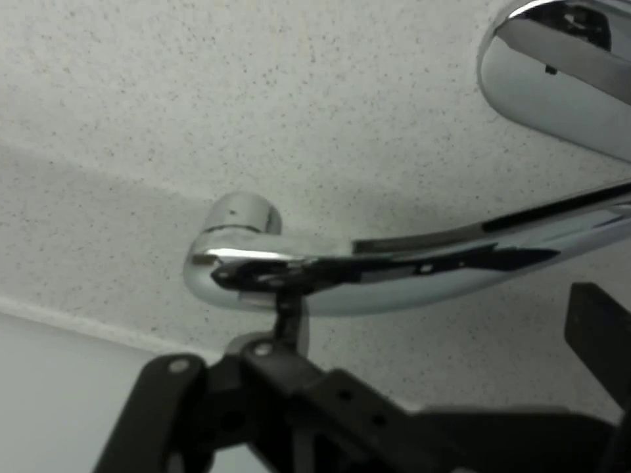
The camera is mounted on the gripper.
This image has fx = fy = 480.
The range from the camera to point (459, 395) is 0.24 m.
From where the picture was taken, point (626, 112) is about 0.21 m away.
From the look of it, point (314, 30) is 0.22 m from the camera.
The distance between the lens and point (386, 420) is 0.08 m.
The z-distance from the camera to point (133, 290) is 0.25 m.
Between point (386, 420) and point (133, 290), the distance is 0.20 m.
